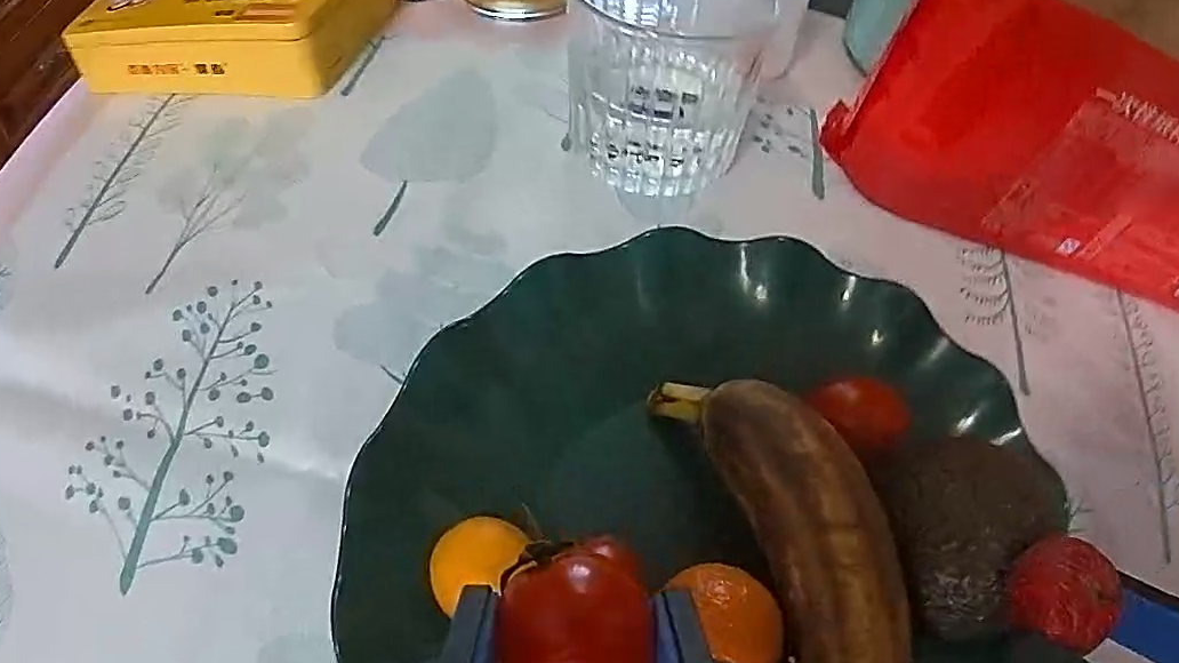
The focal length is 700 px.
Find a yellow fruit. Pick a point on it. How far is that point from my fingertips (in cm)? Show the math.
Where the fingertips would meet: pixel (563, 615), depth ~ 13.1 cm
Yellow fruit: pixel (482, 546), depth ~ 18.7 cm
Forward = object depth - fingertip depth = 18.7 - 13.1 = 5.6 cm
Right of the fingertips ~ -2.2 cm
Down from the fingertips ~ -0.4 cm
Straight-line distance = sqrt(forward**2 + right**2 + down**2) = sqrt(5.6**2 + (-2.2)**2 + (-0.4)**2) = 6.0 cm
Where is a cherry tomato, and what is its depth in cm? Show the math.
Location: (577, 645)
Opposite edges: (497, 630), (651, 630)
Size in pixels = 651 - 497 = 154 px
True size ~ 2.5 cm
Distance from the camera = focal length * true size / size in pixels = 700 * 2.5 / 154 = 11.4 cm
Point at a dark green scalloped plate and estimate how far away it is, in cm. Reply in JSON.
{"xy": [520, 407], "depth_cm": 22.7}
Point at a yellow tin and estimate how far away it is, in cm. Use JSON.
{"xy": [266, 15], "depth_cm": 27.2}
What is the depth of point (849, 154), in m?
0.285
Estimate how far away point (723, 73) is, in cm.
23.2
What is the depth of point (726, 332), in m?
0.242
